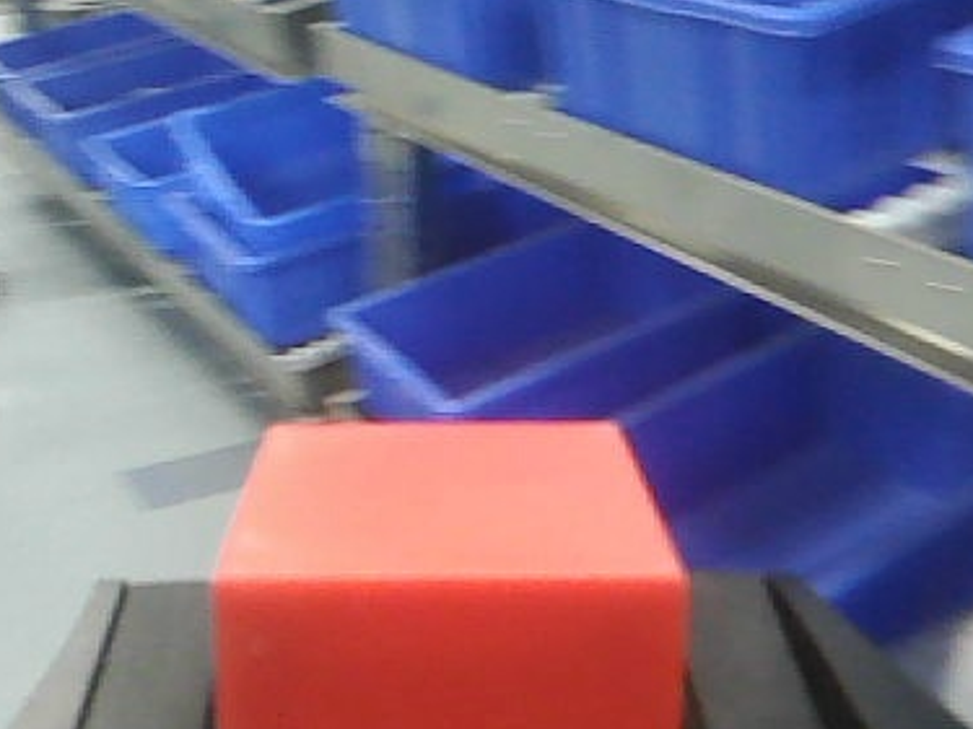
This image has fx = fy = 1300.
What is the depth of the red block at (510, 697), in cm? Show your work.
True span ≈ 3.4 cm
Edge pixels: (216, 697), (683, 697)
Apparent span = 683 − 216 = 467 px
Distance from the camera = focal length × true span ÷ apparent span = 1300 × 3.4 ÷ 467 = 9.5 cm
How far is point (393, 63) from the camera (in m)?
1.50
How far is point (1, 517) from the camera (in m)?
1.96
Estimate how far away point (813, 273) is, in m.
1.04
